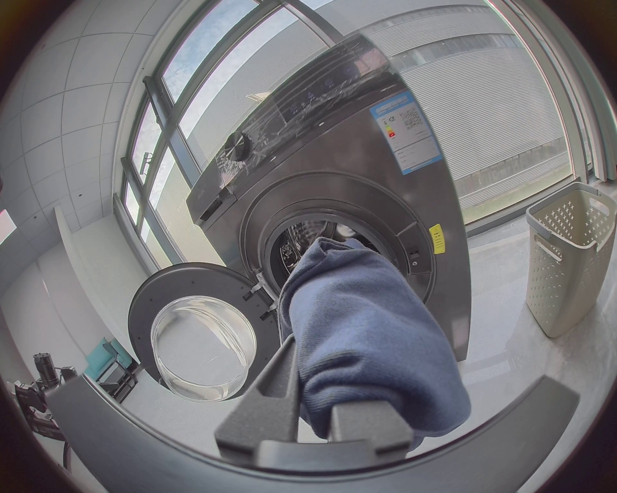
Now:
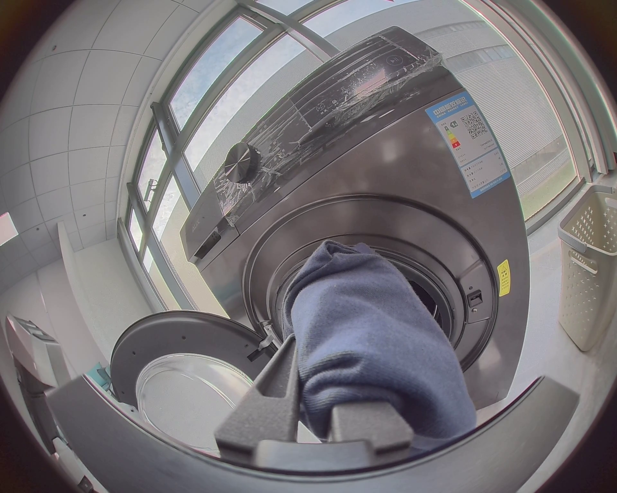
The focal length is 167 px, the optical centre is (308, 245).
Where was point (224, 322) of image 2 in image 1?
[224, 269]
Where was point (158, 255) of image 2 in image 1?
[155, 225]
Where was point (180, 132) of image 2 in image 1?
[174, 104]
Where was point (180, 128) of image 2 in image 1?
[174, 100]
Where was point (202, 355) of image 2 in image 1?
[208, 297]
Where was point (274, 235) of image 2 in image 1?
[263, 200]
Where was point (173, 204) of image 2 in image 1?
[166, 173]
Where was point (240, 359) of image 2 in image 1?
[237, 299]
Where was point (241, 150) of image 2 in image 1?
[237, 137]
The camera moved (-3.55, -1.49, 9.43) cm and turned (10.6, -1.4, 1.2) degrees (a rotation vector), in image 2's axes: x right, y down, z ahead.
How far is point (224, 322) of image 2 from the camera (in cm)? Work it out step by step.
Same point in image 1: (224, 269)
Lens distortion: too large to triangulate
Depth ≈ 30.0 cm
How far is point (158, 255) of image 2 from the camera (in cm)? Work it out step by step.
Same point in image 1: (155, 225)
Lens distortion: too large to triangulate
Depth ≈ 195.4 cm
